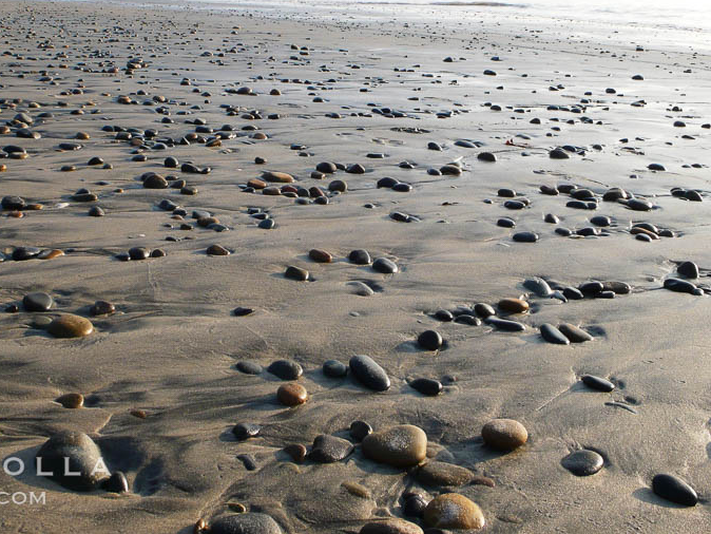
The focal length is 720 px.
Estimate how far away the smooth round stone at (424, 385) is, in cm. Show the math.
Opposite edges: (408, 383), (443, 389)
Physical size ≈ 11.7 cm
Size in pixels = √((443 − 408)² + (389 − 383)²) = 36 px
Distance = focal length × physical size / size in pixels = 720 × 11.7 / 36 = 234.0 cm
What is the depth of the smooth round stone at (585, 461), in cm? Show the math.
Opposite edges: (560, 462), (605, 462)
Physical size ≈ 12.5 cm
Size in pixels = 605 − 560 = 45 px
Distance = focal length × physical size / size in pixels = 720 × 12.5 / 45 = 200.0 cm
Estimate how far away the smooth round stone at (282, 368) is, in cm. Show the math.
Opposite edges: (269, 365), (301, 376)
Physical size ≈ 11.8 cm
Size in pixels = √((301 − 269)² + (376 − 365)²) = 34 px
Distance = focal length × physical size / size in pixels = 720 × 11.8 / 34 = 249.9 cm
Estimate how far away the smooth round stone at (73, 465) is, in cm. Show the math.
Opposite edges: (36, 470), (110, 470)
Physical size ≈ 19.2 cm
Size in pixels = 110 − 36 = 74 px
Distance = focal length × physical size / size in pixels = 720 × 19.2 / 74 = 186.8 cm
